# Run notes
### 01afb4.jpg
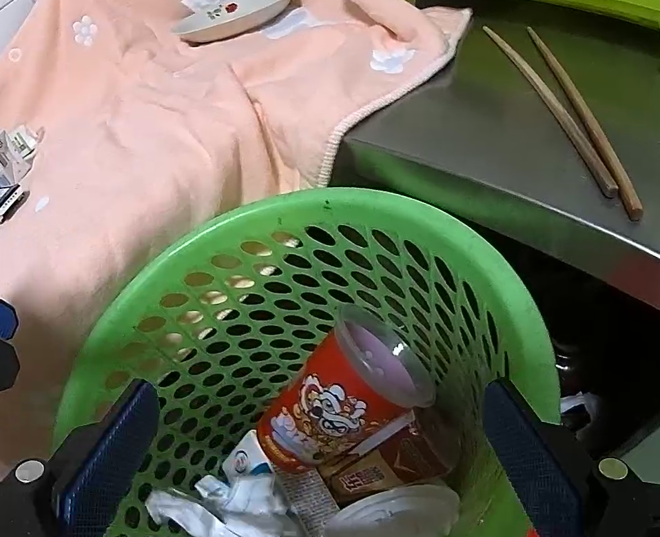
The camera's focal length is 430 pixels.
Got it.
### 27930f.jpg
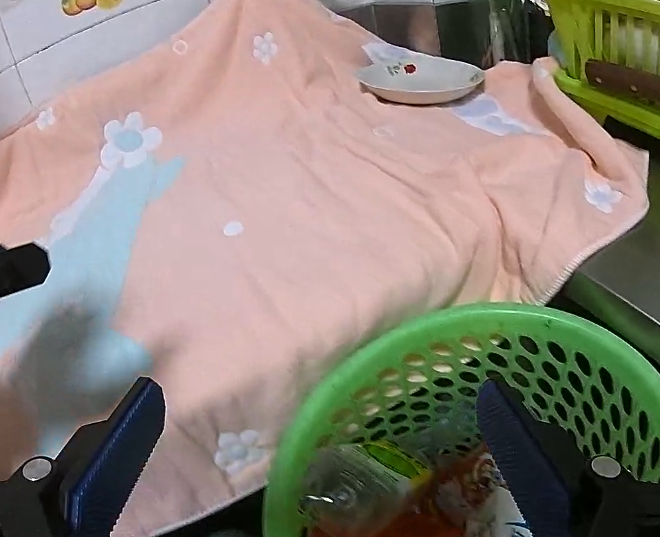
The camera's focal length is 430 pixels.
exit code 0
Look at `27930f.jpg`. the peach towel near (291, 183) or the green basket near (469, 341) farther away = peach towel
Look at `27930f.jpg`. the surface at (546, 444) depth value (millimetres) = 78
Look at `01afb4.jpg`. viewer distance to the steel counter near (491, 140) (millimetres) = 215
